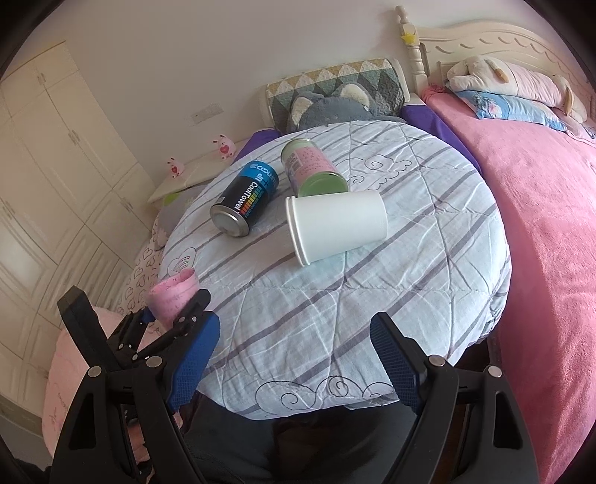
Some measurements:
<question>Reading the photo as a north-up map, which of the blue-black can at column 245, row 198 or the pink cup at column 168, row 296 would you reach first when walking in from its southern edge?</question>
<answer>the pink cup</answer>
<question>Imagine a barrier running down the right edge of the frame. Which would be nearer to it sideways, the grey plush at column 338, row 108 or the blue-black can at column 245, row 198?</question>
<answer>the grey plush</answer>
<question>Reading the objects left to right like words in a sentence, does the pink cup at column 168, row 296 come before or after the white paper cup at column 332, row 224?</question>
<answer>before</answer>
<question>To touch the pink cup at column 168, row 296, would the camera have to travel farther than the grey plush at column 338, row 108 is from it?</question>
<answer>no</answer>
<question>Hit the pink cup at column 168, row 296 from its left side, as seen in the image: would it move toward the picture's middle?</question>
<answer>yes</answer>
